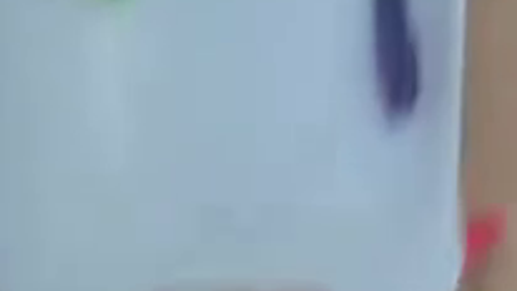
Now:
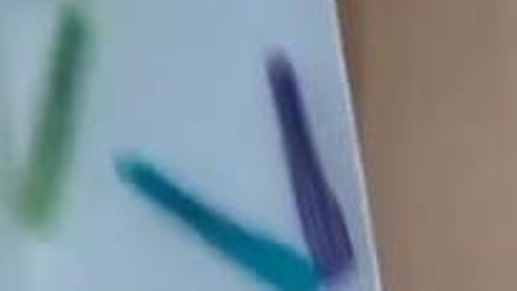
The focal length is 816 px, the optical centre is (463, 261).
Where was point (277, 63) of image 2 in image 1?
out of view
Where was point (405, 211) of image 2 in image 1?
[481, 57]
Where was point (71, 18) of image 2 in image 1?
out of view
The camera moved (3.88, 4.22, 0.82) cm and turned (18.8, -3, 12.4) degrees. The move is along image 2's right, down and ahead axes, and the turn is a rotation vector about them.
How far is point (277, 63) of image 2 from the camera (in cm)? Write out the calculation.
In image 1: out of view, so can't triangulate
Depth ≈ 30.5 cm
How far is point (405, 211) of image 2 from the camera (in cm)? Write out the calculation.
In image 1: (481, 57)
Lens distortion: small
Corrected for the turn = (481, 57) rotated by (-18.8, 3, -12.4) degrees = (508, 323)
Parallax in y = 323 − 211 = 112 px
Pixels from centre = 323 − 261 = 62 px
Depth = (focal length × move down − pixels from centre × move ahead) / parallax = (816 × 4.22 − 62 × 0.82) / 112 = (3443.52 − 50.84) / 112 = 3392.68 / 112 = 30.3 cm
